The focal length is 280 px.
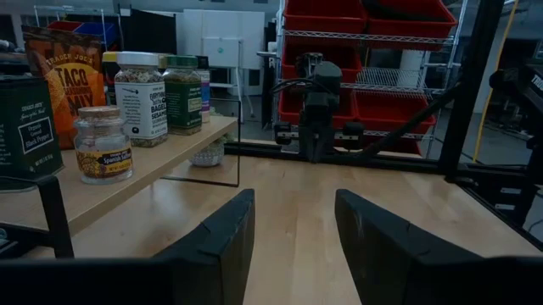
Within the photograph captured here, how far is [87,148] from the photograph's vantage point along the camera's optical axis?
21.0 cm

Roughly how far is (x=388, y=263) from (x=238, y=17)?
209.59 inches

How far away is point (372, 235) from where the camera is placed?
0.078 metres

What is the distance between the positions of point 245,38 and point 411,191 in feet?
15.873

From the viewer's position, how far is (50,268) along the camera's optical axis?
35 mm

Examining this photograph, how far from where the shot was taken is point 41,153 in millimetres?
216

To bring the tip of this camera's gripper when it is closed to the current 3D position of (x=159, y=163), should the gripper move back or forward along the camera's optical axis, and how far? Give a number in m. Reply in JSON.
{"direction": "forward", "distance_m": 0.166}

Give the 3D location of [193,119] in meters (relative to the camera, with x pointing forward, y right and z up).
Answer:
(0.380, -0.110, 0.049)

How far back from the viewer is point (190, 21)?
15.821ft

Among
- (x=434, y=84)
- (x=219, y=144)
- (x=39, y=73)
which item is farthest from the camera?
(x=434, y=84)

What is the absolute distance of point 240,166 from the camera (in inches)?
26.85

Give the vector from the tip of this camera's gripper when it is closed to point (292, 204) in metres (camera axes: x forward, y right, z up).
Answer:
(0.399, 0.025, -0.072)

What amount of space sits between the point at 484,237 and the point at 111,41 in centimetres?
550.7

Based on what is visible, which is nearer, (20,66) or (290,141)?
(290,141)

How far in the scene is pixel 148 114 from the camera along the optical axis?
0.309 metres

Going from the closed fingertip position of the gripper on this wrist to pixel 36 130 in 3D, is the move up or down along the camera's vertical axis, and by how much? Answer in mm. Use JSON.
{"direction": "up", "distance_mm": 38}

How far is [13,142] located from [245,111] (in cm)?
487.5

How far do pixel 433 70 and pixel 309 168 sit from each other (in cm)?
225.3

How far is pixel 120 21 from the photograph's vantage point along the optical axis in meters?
4.316

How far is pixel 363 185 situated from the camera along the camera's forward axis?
2.021 feet

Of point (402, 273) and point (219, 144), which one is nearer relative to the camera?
point (402, 273)

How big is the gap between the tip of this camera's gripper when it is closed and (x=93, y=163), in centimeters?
18.3

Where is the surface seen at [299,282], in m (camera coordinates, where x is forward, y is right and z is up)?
(0.325, 0.032, -0.152)

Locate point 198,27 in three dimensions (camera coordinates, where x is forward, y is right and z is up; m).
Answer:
(4.838, -1.329, 2.262)

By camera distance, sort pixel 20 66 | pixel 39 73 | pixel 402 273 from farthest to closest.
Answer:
1. pixel 20 66
2. pixel 39 73
3. pixel 402 273

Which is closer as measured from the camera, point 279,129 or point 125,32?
point 279,129

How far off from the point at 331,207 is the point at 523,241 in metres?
0.304
